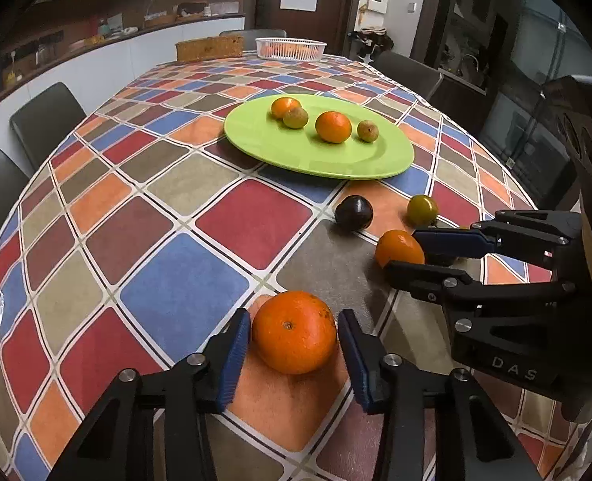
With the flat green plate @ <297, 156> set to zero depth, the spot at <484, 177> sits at 71 mm.
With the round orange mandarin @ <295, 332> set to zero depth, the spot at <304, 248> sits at 68 mm.
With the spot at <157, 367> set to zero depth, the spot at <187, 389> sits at -45 mm.
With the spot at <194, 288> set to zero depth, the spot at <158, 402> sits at -80 mm.
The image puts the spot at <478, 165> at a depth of 318 mm.
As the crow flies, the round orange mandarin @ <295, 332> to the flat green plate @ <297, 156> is 173 mm.
